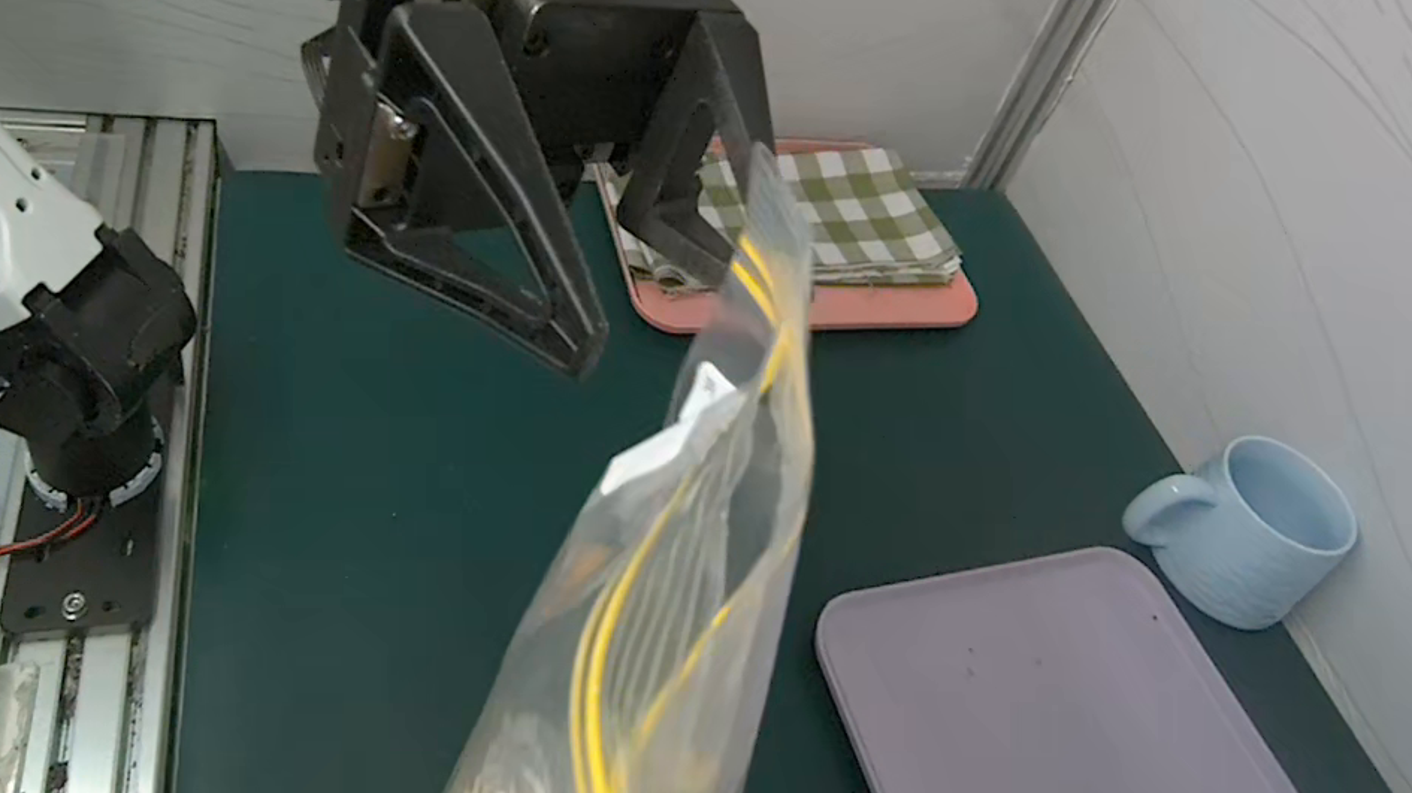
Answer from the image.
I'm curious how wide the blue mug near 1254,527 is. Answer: Something like 12.2 centimeters.
